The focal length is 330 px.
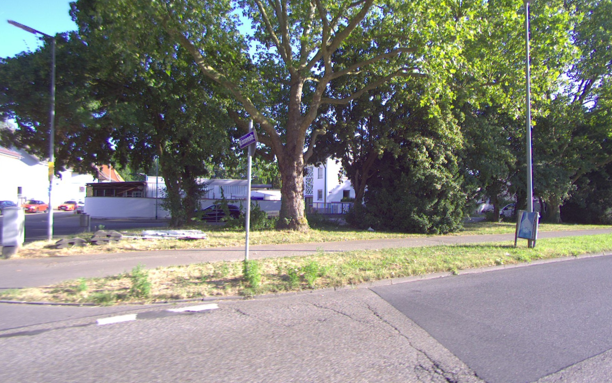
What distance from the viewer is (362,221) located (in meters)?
18.3

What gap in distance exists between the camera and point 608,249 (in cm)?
1217

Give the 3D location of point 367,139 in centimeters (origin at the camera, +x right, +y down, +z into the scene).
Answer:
(366, -293, 1973)

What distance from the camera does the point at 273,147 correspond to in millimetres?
15590

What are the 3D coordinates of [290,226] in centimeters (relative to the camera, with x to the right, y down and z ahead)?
(-70, 155, 1526)

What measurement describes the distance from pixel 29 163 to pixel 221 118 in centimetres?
4931

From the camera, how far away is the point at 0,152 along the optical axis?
127ft

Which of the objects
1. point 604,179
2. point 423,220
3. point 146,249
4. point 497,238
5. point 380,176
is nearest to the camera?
point 146,249

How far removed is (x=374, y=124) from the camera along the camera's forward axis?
779 inches

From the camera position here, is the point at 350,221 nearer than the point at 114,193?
Yes

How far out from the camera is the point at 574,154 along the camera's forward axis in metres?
27.6

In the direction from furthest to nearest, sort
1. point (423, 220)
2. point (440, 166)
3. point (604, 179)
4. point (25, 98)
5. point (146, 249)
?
point (604, 179), point (440, 166), point (423, 220), point (25, 98), point (146, 249)

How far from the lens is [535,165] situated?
24367 millimetres

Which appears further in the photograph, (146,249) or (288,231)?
(288,231)

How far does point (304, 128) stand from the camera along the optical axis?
14.8 meters

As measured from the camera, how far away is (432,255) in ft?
28.4

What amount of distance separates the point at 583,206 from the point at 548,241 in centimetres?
2441

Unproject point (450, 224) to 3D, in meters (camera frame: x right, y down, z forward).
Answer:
(7.54, 1.64, 17.32)

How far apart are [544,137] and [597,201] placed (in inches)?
326

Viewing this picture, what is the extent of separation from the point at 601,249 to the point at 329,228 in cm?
1049

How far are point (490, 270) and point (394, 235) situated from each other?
7.05 m

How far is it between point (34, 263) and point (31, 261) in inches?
18.7

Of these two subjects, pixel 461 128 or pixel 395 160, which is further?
pixel 461 128
